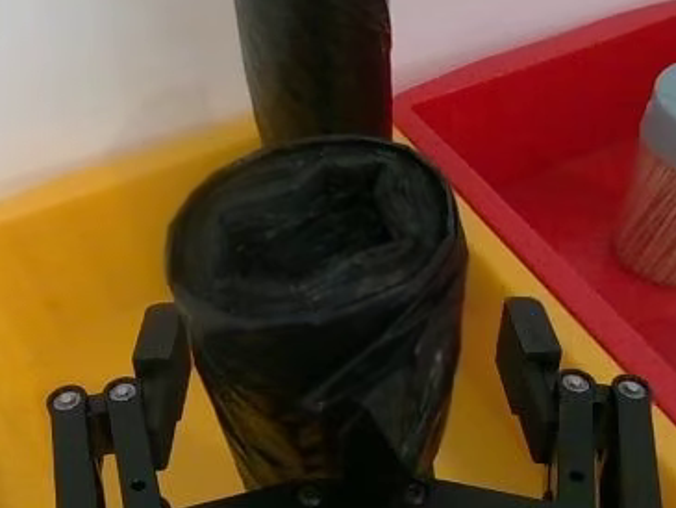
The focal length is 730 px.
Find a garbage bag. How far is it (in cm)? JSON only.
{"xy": [319, 310], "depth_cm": 10.9}
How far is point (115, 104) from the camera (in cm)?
27.1
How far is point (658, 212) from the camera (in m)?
0.291
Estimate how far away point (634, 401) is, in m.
0.146
